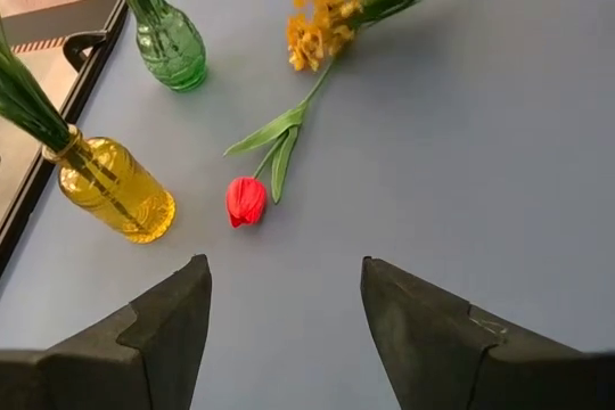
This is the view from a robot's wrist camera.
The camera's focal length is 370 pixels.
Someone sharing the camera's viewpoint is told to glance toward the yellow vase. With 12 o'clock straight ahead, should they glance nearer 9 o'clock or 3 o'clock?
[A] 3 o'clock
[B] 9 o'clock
B
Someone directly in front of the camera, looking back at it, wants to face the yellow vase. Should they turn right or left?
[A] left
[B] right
B
